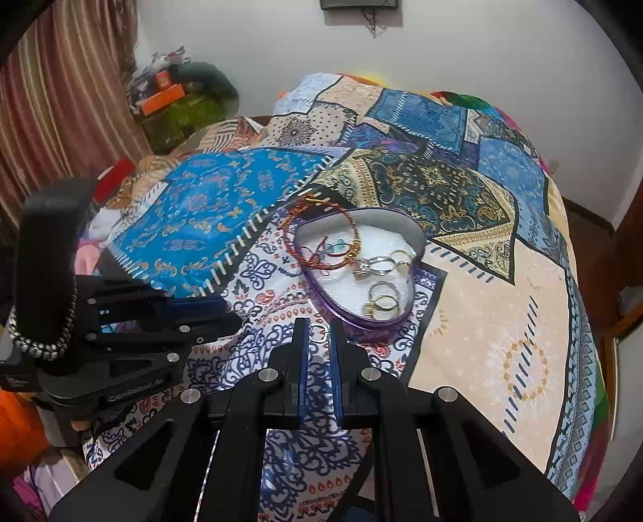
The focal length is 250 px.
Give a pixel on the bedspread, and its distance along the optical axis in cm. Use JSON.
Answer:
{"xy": [483, 321], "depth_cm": 16.5}

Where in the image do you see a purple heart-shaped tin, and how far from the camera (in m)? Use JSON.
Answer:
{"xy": [361, 321], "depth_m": 0.144}

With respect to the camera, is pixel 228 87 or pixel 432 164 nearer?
pixel 432 164

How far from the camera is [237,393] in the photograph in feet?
0.225

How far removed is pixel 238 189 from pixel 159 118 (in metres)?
1.491

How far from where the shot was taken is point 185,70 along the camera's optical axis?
1.012m

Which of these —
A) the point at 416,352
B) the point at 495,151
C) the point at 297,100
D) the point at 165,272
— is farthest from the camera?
the point at 297,100

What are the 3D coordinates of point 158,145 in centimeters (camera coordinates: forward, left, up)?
(136.2, 109.7, 85.1)

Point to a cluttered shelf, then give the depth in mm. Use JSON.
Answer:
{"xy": [172, 105], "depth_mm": 1081}

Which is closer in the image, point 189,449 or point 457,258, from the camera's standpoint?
point 189,449

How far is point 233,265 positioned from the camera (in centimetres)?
21.2

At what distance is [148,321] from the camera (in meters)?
0.150

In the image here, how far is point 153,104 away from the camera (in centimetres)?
101.4

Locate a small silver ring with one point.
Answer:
(320, 332)

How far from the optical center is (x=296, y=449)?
116 millimetres

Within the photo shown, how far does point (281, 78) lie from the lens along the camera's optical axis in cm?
121.5

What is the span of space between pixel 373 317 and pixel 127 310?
0.169 m

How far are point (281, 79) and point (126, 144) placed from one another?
3.827ft

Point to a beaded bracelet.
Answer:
[46, 351]

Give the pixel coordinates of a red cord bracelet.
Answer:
[322,249]

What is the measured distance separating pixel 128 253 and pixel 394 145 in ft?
1.319

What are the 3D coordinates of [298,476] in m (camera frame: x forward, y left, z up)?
(0.103, 0.008, -0.119)

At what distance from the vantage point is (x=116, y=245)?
250mm
